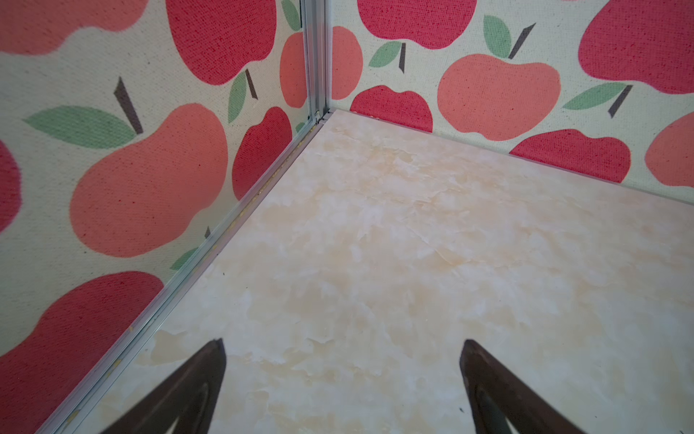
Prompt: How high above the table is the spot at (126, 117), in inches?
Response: roughly 5.6 in

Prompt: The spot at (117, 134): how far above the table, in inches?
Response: roughly 5.3 in

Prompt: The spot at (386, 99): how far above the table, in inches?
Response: roughly 1.0 in

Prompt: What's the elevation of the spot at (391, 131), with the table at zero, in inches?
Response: roughly 0.0 in

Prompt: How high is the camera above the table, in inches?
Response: roughly 10.6 in

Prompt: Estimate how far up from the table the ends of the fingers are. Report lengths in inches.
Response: roughly 6.4 in

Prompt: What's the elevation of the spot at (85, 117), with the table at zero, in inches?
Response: roughly 6.2 in

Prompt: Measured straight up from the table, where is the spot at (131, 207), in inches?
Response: roughly 2.9 in

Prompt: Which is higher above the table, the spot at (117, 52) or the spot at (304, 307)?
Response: the spot at (117, 52)

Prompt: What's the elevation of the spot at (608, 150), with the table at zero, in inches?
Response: roughly 1.2 in

